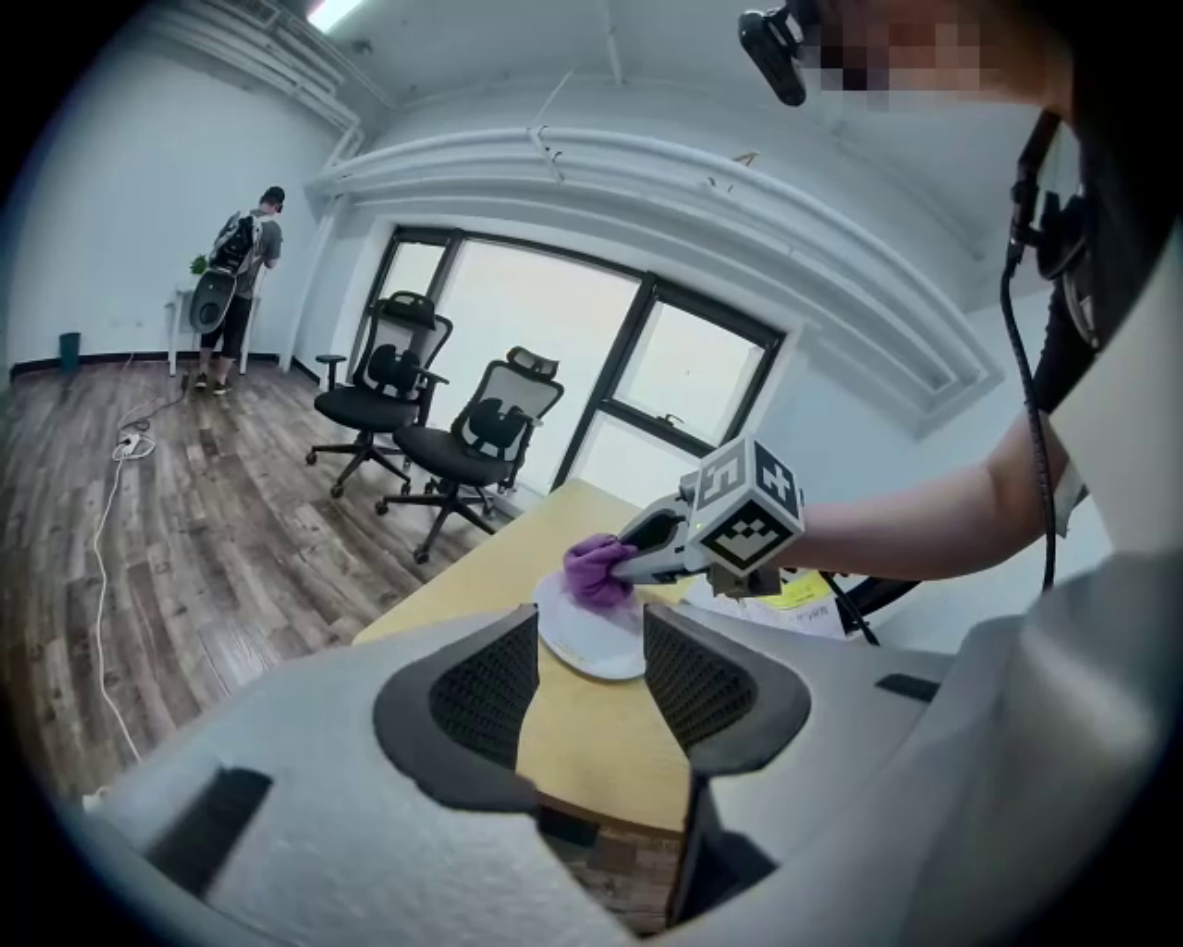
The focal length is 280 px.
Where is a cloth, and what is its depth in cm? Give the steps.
Location: (588, 561)
Endpoints: (593, 605), (603, 535)
Apparent size = sqrt((603 - 593)**2 + (605 - 535)**2) = 71 px
Real size ~ 8.1 cm
Distance = focal length * real size / apparent size = 280 * 8.1 / 71 = 31.9 cm
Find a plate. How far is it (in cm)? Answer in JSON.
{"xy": [601, 642], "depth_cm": 26.8}
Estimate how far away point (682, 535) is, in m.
0.25
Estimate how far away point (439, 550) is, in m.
1.25
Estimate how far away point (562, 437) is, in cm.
191.9
